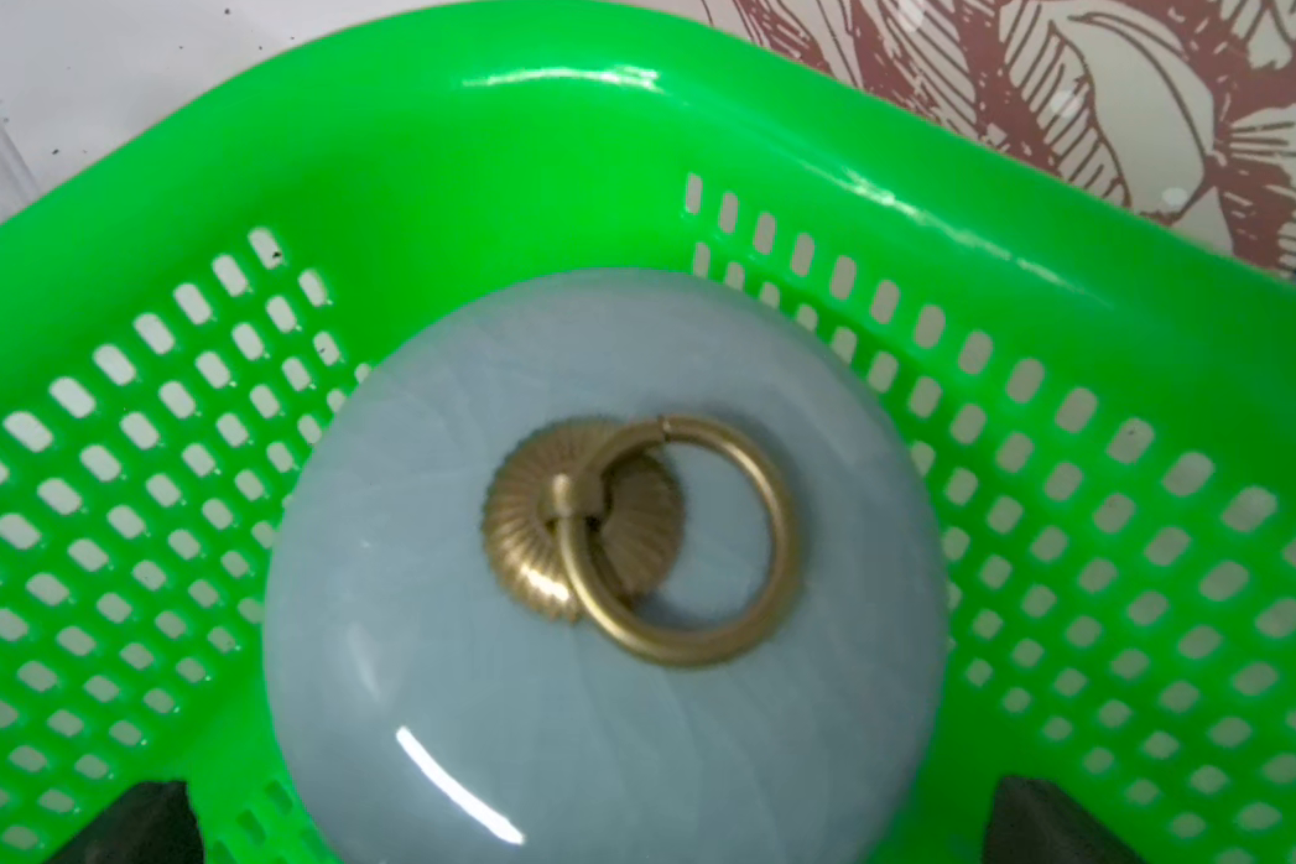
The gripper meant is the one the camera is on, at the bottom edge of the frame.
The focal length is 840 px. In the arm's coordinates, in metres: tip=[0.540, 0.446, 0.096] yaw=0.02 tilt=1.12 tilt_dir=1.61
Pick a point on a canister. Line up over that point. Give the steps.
Canister: pixel (600, 625)
Spot straight below the gripper: (585, 823)
Offset right in the picture ≈ 0.002 m
Offset up in the picture ≈ 0.010 m
Picture right, in the arm's axes = (cos(yaw), sin(yaw)) = (cos(0.02), sin(0.02)) = (1.000, 0.020)
Picture up, in the arm's axes = (-sin(yaw), cos(yaw)) = (-0.020, 1.000)
Move = offset right * picture right + offset up * picture up = 0.002 * (1.000, 0.020) + 0.010 * (-0.020, 1.000) = (0.002, 0.010) m
Goal = tip + move = (0.540, 0.446) + (0.002, 0.010) = (0.542, 0.456) m
Distance to move = sqrt(0.002^2 + 0.010^2) = 0.010 m
Lined up already (within 0.02 m)? 0.010 < 0.02, so yes
